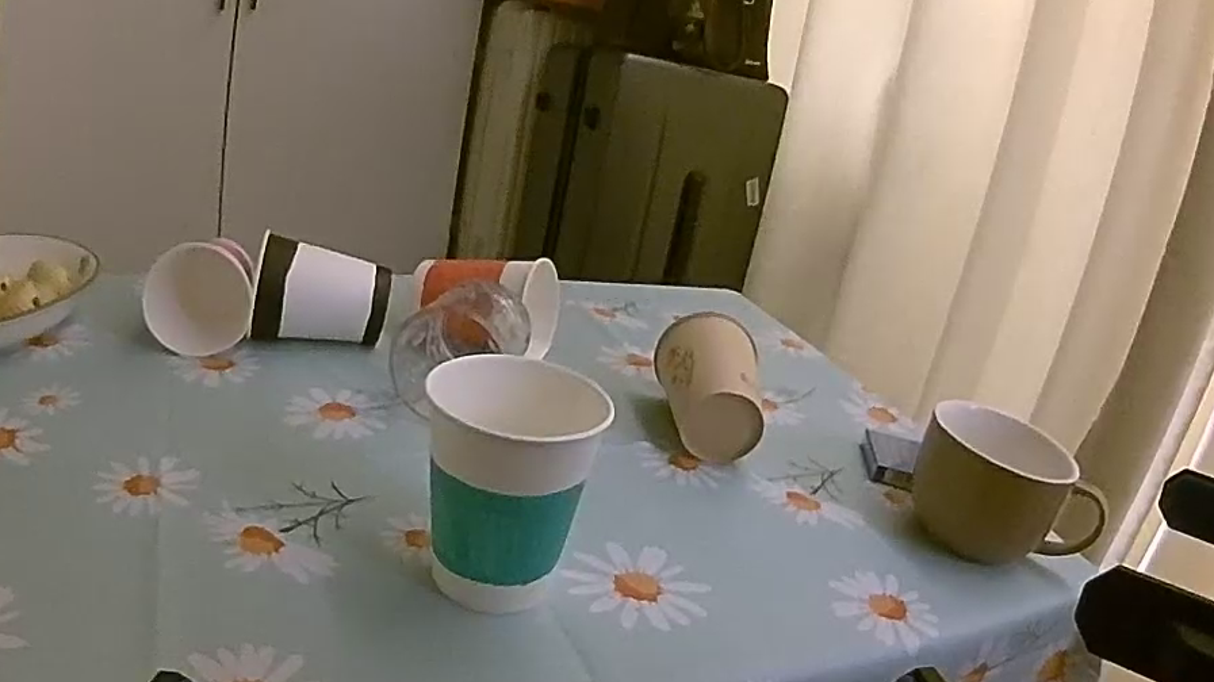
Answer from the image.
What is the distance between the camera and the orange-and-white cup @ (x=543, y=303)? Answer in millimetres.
Looks like 581 mm.

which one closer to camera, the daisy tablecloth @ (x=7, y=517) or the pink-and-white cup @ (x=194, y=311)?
The daisy tablecloth is closest.

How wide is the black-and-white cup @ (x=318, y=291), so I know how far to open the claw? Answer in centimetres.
About 6.3 cm across.

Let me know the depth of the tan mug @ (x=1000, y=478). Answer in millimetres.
The depth is 409 mm.

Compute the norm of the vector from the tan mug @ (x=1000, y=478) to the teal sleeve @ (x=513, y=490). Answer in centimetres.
It's about 27.6 cm.

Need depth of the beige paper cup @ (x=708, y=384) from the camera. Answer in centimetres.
Around 48.3 cm.

